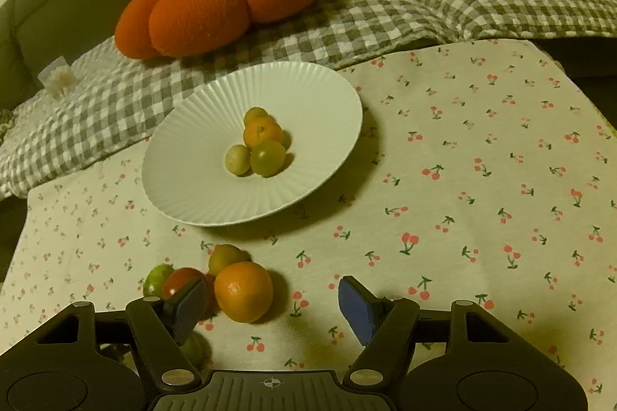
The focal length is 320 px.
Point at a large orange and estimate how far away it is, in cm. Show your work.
Pixel: (245, 284)
Edges: (243, 262), (243, 322)
Apparent size = 322 - 262 = 60 px
True size ~ 4.0 cm
Distance = focal length * true size / apparent size = 320 * 4.0 / 60 = 21.3 cm
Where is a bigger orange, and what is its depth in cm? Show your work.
Pixel: (261, 129)
Edges: (243, 135), (281, 128)
Apparent size = sqrt((281 - 243)**2 + (135 - 128)**2) = 39 px
True size ~ 3.6 cm
Distance = focal length * true size / apparent size = 320 * 3.6 / 39 = 29.5 cm
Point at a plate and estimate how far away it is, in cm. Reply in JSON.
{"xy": [187, 181], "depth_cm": 29.5}
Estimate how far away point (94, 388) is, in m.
0.05
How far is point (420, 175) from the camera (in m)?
0.24
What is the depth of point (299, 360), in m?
0.19
